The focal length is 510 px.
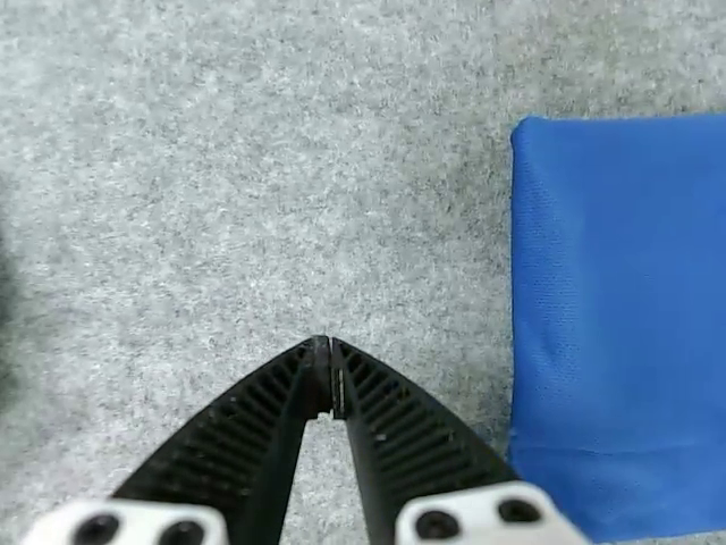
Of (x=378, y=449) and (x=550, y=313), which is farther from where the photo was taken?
(x=550, y=313)

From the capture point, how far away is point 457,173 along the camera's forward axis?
195 millimetres

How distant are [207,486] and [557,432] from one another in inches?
5.87

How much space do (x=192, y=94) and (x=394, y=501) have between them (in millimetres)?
164

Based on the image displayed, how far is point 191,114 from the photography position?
193mm

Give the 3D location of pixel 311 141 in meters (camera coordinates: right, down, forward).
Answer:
(-0.015, -0.047, 0.194)

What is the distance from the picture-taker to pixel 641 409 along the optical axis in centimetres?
18.9

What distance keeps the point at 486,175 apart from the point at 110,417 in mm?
171

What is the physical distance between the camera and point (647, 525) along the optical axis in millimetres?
189

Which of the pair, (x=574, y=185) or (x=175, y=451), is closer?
(x=175, y=451)

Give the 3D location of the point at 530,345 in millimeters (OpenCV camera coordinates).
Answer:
(66, 29, 192)

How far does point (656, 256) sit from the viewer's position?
0.605ft

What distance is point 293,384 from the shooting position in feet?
0.363

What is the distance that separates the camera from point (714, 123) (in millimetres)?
179

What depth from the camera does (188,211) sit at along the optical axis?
0.195 m

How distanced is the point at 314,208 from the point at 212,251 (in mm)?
42

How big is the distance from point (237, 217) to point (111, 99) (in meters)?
0.063

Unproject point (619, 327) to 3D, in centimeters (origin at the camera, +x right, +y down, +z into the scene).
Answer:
(9.7, 2.2, 18.6)

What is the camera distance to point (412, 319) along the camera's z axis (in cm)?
19.8

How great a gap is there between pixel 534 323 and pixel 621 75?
0.319ft

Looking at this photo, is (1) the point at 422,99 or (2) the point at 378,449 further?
(1) the point at 422,99
